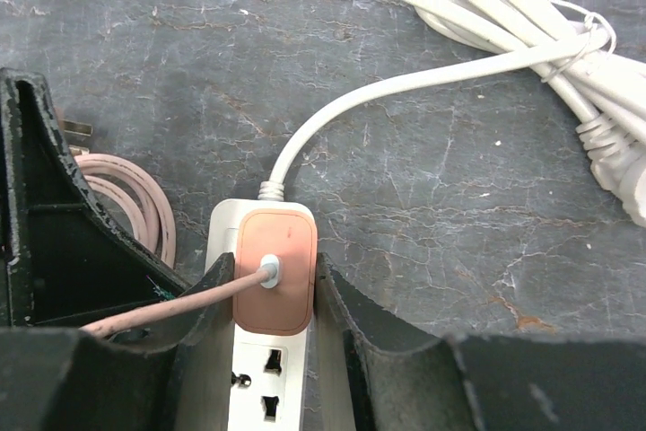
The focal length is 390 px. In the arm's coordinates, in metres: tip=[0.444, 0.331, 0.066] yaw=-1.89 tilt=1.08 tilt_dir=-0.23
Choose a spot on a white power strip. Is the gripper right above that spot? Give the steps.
White power strip: at (264, 403)
Spot straight below the gripper: (275, 260)
Gap right in the picture ≈ -0.010 m
Gap up in the picture ≈ -0.059 m
Picture right, in the arm's axes = (cos(yaw), sin(yaw)) = (cos(-1.89), sin(-1.89)) = (-0.314, -0.949)
Picture up, in the arm's axes = (-sin(yaw), cos(yaw)) = (0.949, -0.314)
Move = gap right × picture right + gap up × picture up = -0.010 × (-0.314, -0.949) + (-0.059) × (0.949, -0.314) = (-0.053, 0.028) m
Goal = tip + move = (0.444, 0.331) + (-0.053, 0.028) = (0.391, 0.359) m
Length of the move = √((-0.053)² + 0.028²) = 0.060 m
Lined up (within 0.02 m)? 0.060 ≥ 0.02, so no
